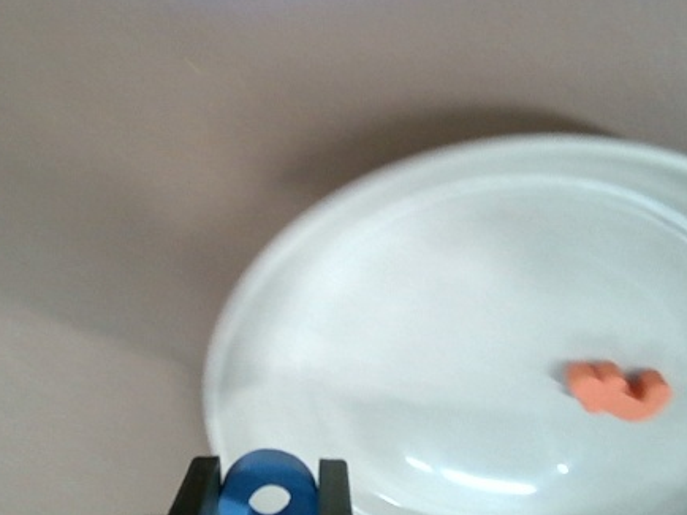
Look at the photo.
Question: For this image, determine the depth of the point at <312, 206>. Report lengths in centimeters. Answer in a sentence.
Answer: The range from the camera to the point at <312, 206> is 19.2 cm.

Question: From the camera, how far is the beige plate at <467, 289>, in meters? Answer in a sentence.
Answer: The beige plate at <467, 289> sits 0.197 m from the camera.

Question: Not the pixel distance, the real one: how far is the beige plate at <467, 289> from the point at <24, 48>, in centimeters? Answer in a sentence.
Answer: Going straight from the beige plate at <467, 289> to the point at <24, 48> covers 15.3 cm.

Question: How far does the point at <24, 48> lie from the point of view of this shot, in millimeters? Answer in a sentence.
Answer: The camera sees the point at <24, 48> at a depth of 178 mm.

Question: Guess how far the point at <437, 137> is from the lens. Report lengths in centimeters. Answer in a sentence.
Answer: The z-distance from the camera to the point at <437, 137> is 17.9 cm.

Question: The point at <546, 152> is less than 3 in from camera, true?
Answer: no

